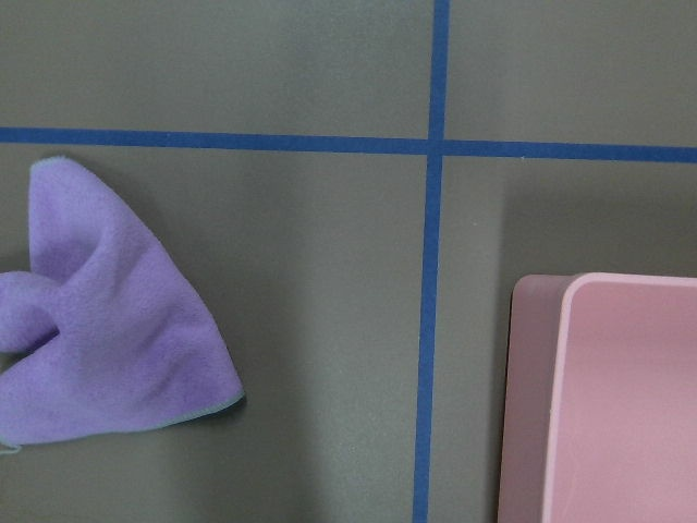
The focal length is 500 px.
[INFO] viewer distance to point (566, 281): 24 centimeters
[INFO] camera-to-point (345, 330) distance: 33 centimeters
[INFO] measured depth of point (479, 469): 34 centimeters
[INFO] camera depth of point (83, 137): 33 centimeters
